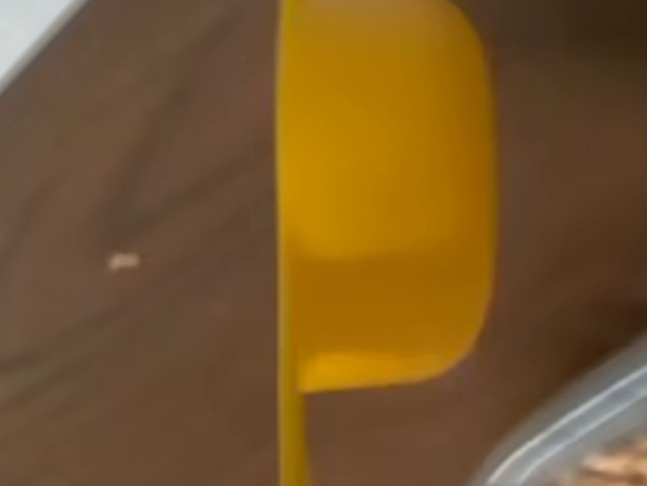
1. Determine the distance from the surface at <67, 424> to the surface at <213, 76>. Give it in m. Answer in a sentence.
The surface at <213, 76> lies at a distance from the surface at <67, 424> of about 0.156 m.
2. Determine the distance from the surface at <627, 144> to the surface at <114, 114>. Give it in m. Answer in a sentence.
The surface at <114, 114> lies at a distance from the surface at <627, 144> of about 0.218 m.
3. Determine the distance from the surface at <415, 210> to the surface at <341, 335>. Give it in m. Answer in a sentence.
The surface at <341, 335> lies at a distance from the surface at <415, 210> of about 0.019 m.
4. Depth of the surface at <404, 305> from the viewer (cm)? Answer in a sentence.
In this image, the depth of the surface at <404, 305> is roughly 13.2 cm.
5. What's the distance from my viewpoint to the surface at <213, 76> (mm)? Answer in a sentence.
Along the camera's viewing axis, the surface at <213, 76> is 388 mm out.
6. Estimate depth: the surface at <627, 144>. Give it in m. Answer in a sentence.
The surface at <627, 144> appears at a camera distance of 0.292 m.
